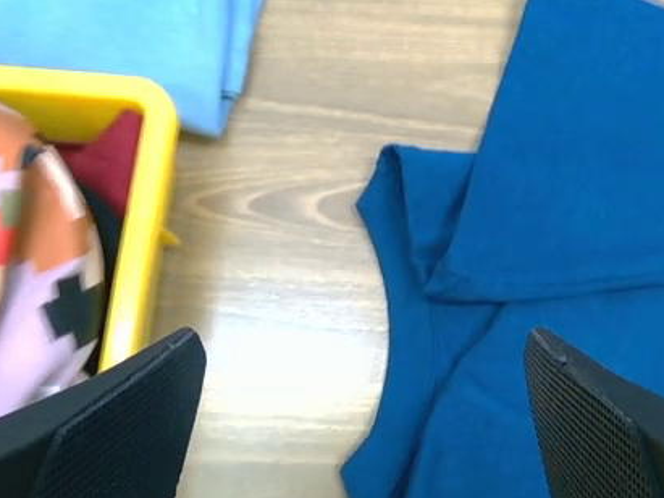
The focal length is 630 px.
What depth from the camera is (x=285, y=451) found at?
0.311 meters

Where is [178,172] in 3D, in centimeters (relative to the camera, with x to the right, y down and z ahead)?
(-8.2, -4.1, 34.8)

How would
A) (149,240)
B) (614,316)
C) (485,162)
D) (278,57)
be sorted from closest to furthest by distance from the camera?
(149,240)
(614,316)
(485,162)
(278,57)

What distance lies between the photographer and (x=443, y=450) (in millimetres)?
298

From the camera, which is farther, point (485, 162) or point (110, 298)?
point (485, 162)

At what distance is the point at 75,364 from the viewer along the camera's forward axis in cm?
24.8

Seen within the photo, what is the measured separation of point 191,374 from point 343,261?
0.637ft

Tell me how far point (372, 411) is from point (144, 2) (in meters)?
0.242

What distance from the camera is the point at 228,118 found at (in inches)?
13.95

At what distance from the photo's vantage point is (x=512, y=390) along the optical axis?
305 mm

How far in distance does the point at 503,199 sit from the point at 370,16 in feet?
0.435

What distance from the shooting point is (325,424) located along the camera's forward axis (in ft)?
1.029

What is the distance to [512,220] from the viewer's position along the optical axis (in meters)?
0.323

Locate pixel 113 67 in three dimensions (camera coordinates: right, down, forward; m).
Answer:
(-0.110, -0.092, 0.333)

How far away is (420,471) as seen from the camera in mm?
295

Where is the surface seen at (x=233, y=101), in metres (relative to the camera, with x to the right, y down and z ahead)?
(-0.053, -0.080, 0.353)

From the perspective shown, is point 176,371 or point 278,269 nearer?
point 176,371

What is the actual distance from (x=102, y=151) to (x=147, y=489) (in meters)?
0.213

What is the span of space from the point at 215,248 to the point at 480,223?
0.455 ft

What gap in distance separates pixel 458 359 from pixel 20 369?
192 millimetres

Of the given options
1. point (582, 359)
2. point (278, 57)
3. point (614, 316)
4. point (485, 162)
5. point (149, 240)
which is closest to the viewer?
point (582, 359)

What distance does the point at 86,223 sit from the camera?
10.19 inches

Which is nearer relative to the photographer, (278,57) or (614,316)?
(614,316)
